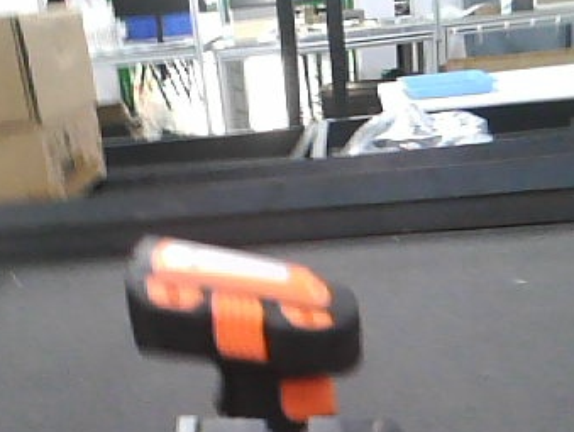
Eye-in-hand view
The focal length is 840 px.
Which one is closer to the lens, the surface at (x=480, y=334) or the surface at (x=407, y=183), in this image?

surface at (x=480, y=334)

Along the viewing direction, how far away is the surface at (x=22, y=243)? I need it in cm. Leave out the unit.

102.8

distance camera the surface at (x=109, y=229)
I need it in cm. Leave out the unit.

101.5

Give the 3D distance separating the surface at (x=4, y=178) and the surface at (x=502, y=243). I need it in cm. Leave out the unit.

60.2

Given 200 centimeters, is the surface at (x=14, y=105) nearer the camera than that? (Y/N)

Y.

